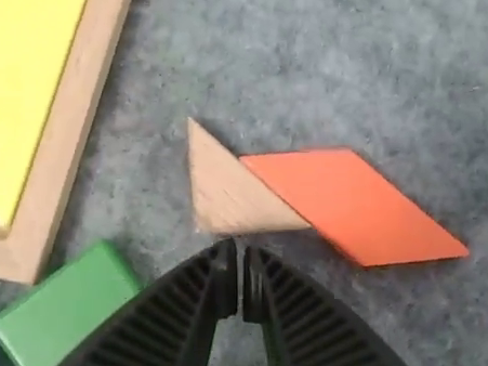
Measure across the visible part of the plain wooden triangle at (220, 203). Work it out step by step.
Physical size: about 2.3 cm
Edge pixels: (197, 229), (250, 171)
Apparent size = sqrt((250 - 197)^2 + (229 - 171)^2) = 79 px
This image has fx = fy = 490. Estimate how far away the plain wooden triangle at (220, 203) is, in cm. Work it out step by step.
Distance = focal length * physical size / apparent size = 490 * 2.3 / 79 = 14.3 cm
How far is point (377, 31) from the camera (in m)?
0.164
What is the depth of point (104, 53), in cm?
13.8
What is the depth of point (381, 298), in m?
0.149
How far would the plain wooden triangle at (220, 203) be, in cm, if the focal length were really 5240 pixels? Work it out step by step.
Distance = focal length * physical size / apparent size = 5240 * 2.3 / 79 = 152.6 cm
